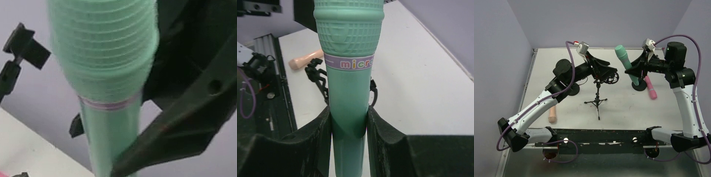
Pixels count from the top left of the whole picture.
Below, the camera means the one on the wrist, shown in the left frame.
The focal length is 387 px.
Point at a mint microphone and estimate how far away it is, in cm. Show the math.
Pixel: (103, 73)
Edge pixels: (65, 75), (151, 66)
Apparent size = sqrt((151 - 65)^2 + (75 - 66)^2) = 86 px
Actual size ≈ 3.6 cm
Distance from the camera = focal length * actual size / apparent size = 387 * 3.6 / 86 = 16.2 cm
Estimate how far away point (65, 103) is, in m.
0.806
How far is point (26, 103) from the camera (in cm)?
82.7
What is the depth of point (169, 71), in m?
0.276
